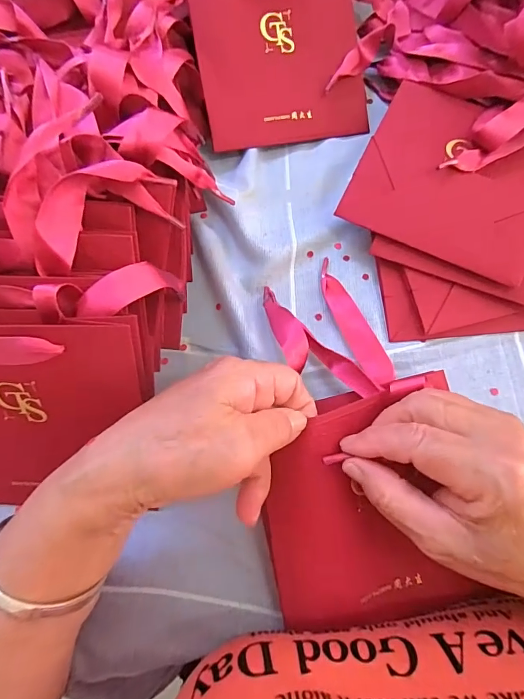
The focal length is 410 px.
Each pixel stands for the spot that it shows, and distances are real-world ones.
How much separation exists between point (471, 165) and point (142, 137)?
0.769 feet

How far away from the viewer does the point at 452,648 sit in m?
0.216

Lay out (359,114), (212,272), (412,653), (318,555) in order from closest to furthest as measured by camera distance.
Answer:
(412,653) → (318,555) → (212,272) → (359,114)

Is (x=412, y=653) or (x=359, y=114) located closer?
(x=412, y=653)

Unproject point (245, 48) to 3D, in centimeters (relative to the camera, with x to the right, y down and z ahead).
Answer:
(-1.4, -25.0, 32.0)

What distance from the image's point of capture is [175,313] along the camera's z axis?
297mm

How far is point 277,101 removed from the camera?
1.092ft

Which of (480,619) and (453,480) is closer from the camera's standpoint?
(453,480)

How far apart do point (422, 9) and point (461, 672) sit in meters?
0.478

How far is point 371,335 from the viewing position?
11.45 inches

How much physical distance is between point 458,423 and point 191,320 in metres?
0.195

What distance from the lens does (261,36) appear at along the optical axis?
0.320 metres

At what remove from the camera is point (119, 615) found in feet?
0.867

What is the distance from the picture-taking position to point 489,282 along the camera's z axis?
280 millimetres

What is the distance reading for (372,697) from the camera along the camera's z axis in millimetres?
203

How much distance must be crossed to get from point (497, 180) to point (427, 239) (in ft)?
0.239

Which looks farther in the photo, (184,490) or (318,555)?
(318,555)

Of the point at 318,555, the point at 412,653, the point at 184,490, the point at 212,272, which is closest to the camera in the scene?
the point at 184,490

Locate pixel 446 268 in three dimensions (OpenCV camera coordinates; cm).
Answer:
(13.4, -6.0, 28.9)

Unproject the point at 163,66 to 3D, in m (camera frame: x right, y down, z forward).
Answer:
(-0.069, -0.198, 0.272)

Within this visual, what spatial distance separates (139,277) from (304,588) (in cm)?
20.9

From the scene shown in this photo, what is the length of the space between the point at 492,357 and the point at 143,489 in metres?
0.255

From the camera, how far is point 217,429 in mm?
183
